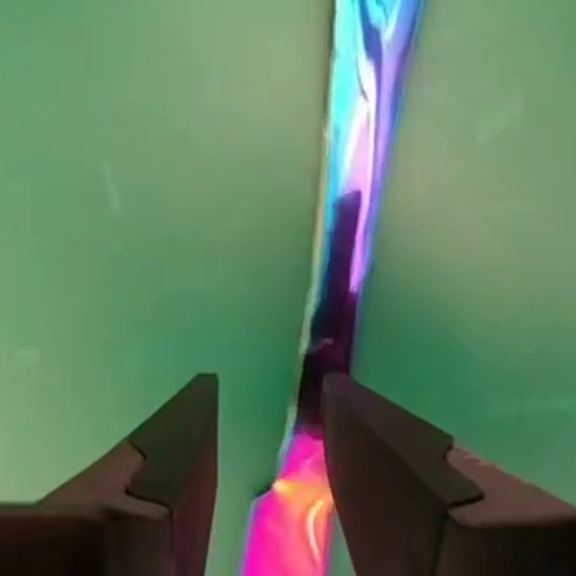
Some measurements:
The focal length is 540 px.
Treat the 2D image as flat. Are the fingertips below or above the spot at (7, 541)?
above
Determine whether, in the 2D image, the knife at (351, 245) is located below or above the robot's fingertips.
above
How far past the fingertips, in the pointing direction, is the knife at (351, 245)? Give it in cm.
roughly 1.5 cm
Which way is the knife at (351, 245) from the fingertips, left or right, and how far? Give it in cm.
1.8 cm to the right
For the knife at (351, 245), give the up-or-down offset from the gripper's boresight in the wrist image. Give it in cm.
2.6 cm up
